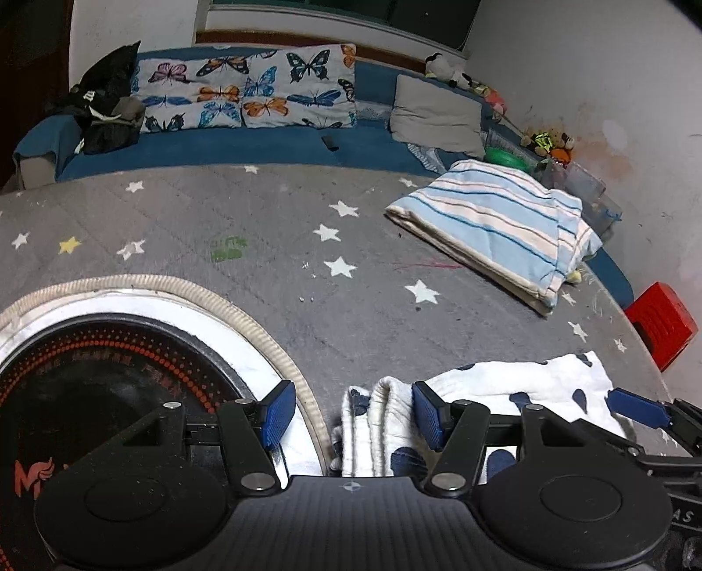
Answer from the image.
### How far is it from the round black cooktop near 88,387 over to the surface at 234,177?
(A) 10.3 centimeters (B) 26.2 centimeters (C) 6.5 centimeters (D) 16.5 centimeters
B

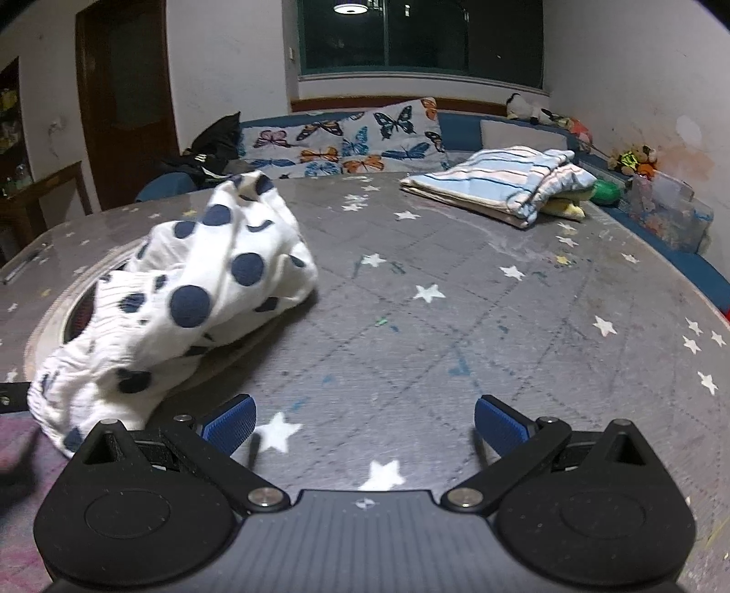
### How far is it from the surface at 255,509 over to the folded striped clothes near 497,185?
(A) 14.5 centimeters (B) 24.6 centimeters (C) 41.7 centimeters
C

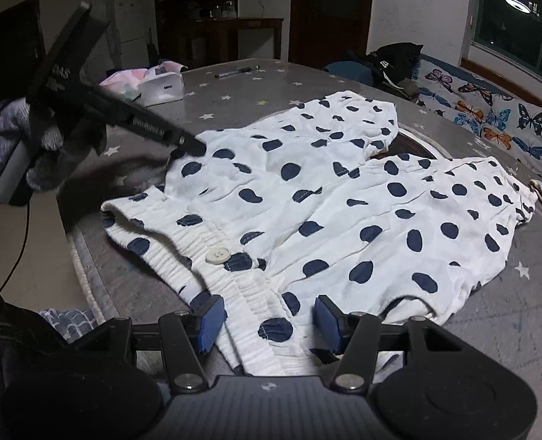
### How far is it from the elastic waistband near 247,293 over to the surface at 244,36?
(A) 675.2 centimeters (B) 80.5 centimeters (C) 163.5 centimeters (D) 332.3 centimeters
D

